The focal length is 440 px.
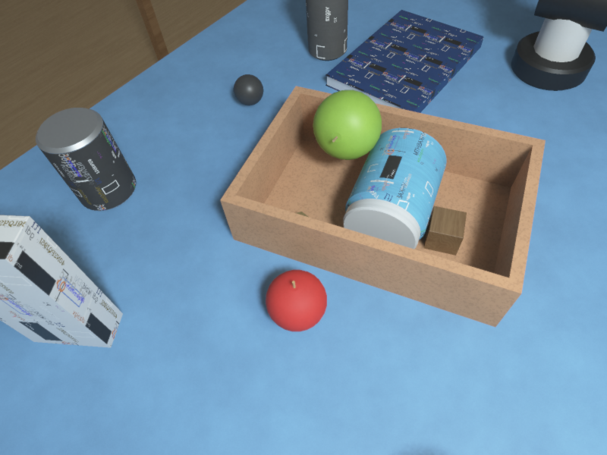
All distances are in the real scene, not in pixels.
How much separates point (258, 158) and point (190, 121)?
21.0 cm

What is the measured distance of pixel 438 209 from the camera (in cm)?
47.9

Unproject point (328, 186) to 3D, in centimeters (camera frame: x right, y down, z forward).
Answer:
(3.2, -5.1, 55.3)

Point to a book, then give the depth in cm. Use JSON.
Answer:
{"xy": [406, 61], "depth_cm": 66.7}

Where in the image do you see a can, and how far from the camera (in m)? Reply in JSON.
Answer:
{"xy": [86, 158], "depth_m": 0.483}

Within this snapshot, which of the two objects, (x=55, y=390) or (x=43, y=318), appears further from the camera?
(x=55, y=390)

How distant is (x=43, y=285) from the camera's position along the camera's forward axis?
34.5cm

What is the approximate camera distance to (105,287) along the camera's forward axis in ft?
1.613

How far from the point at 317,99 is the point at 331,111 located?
3.72 inches

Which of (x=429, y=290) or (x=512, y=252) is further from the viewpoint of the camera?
(x=429, y=290)

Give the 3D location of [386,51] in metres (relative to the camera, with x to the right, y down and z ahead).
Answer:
(0.131, -0.277, 0.686)

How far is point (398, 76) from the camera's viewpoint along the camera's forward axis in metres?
0.648

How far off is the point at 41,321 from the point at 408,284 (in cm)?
35.2

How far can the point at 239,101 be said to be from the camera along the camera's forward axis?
641 millimetres

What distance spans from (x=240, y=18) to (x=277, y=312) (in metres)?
0.613

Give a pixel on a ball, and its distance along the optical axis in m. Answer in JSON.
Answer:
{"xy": [248, 89], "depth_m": 0.624}

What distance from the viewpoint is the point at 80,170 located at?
0.491 meters

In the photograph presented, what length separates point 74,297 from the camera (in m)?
0.385

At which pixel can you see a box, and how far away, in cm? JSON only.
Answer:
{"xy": [49, 290], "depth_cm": 35.2}

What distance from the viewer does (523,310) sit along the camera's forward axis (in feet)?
1.466

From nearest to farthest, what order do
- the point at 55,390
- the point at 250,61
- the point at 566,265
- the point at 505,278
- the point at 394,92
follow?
the point at 505,278, the point at 55,390, the point at 566,265, the point at 394,92, the point at 250,61
